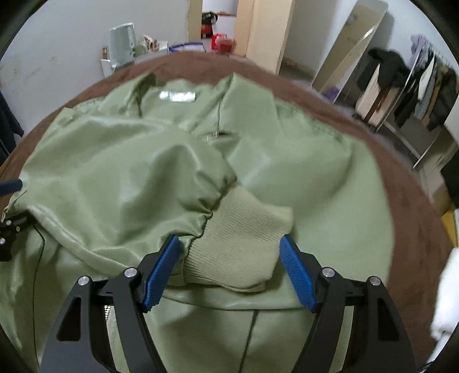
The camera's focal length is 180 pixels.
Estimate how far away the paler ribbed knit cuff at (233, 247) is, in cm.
13.3
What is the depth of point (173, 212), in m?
0.136
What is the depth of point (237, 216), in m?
0.137
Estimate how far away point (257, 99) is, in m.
0.238
